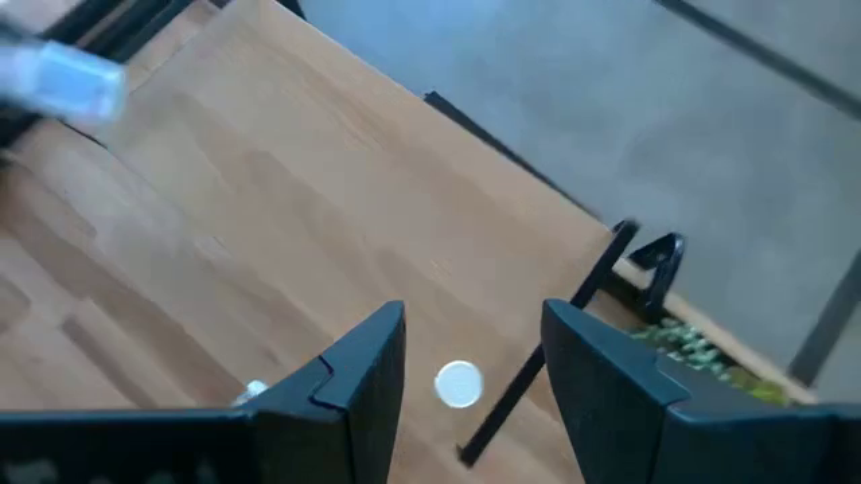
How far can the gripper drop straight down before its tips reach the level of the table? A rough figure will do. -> 22 cm
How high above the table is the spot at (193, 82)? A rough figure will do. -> 0 cm
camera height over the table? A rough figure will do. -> 33 cm
